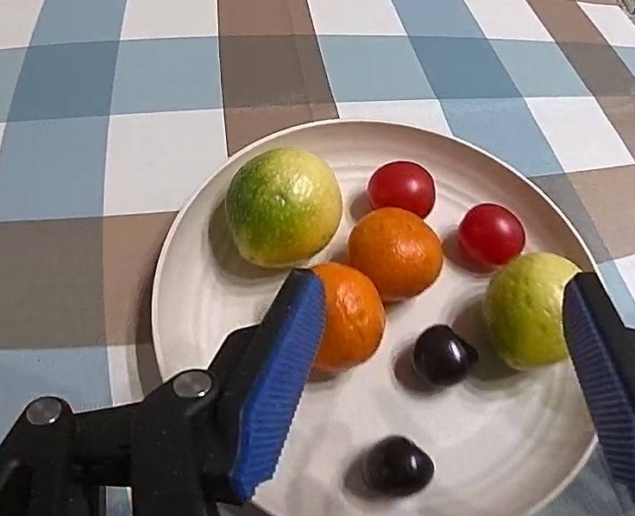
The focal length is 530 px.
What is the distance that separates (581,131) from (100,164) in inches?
11.71

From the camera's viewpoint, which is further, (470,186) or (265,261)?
(470,186)

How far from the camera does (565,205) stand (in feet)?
0.924

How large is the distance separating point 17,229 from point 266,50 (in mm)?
184

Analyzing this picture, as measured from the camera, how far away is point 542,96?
0.328m

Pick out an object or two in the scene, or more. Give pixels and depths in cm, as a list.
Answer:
- checked tablecloth (116, 53): 29.4 cm
- cream plate (176, 286): 21.0 cm

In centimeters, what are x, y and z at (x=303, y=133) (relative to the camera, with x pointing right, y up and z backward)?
(-0.7, 5.9, -24.9)

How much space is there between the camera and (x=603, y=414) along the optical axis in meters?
0.085

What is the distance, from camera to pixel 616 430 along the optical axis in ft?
0.252

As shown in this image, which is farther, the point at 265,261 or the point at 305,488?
the point at 265,261

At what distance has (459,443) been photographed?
8.18 inches

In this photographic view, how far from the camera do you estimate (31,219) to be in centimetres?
23.5

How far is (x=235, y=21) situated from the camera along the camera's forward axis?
0.324 meters

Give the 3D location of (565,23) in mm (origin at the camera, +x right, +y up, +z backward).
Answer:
(207, 196, -383)

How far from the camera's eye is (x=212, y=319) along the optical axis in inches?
8.67

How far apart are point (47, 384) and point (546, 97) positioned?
34.4 centimetres

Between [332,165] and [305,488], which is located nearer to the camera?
[305,488]

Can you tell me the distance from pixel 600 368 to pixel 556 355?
11.5 cm
